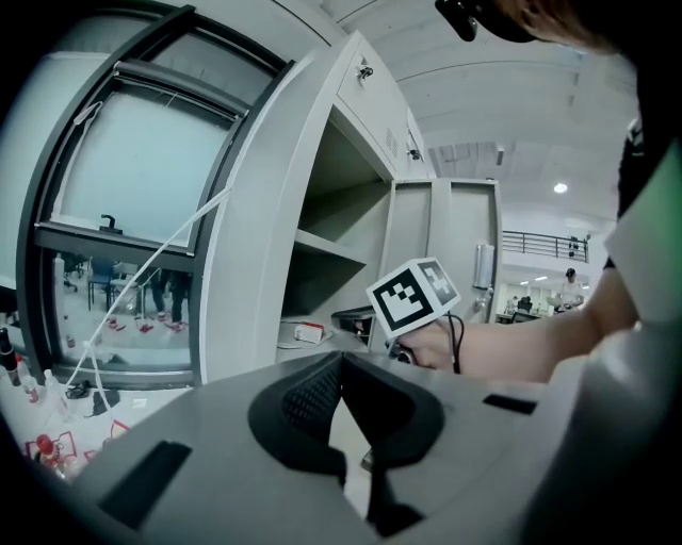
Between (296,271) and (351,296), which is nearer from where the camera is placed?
(351,296)

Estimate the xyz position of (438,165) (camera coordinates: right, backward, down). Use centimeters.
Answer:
(293.9, -387.2, -322.8)

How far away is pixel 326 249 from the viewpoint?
30.0 cm

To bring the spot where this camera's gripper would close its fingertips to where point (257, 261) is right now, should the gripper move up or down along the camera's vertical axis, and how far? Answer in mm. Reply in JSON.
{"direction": "up", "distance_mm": 66}

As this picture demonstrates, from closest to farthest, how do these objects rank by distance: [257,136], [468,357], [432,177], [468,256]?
[468,357]
[468,256]
[257,136]
[432,177]

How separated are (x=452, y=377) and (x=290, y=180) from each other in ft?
0.717

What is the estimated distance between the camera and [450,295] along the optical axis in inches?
6.28

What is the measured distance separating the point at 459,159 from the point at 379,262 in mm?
5646

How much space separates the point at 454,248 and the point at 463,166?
5.745 m

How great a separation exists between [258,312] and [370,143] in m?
0.363

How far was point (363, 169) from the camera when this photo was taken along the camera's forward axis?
0.377 meters

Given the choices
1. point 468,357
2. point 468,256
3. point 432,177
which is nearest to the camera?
point 468,357

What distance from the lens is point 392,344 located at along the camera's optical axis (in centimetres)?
16.8

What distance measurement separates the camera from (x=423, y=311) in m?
0.147

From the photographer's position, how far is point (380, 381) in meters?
0.068

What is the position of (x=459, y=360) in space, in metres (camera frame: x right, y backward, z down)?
(0.136, -0.145, 0.100)

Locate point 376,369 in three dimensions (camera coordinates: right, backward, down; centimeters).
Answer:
(1.9, -7.8, 5.2)

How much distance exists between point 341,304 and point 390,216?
274 millimetres

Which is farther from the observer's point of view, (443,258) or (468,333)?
(443,258)

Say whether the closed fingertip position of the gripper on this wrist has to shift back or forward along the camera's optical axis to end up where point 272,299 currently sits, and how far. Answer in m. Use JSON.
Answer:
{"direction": "forward", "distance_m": 0.059}

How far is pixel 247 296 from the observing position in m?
0.178

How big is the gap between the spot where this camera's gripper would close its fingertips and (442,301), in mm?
104

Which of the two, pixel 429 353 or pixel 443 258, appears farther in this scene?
pixel 443 258

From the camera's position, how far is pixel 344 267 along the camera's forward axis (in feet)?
1.535

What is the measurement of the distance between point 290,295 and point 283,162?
1.697 feet

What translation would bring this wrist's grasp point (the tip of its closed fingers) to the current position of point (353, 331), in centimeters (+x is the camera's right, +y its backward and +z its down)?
(1.0, -10.9, 3.0)

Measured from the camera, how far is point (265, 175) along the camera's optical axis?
20.9 centimetres
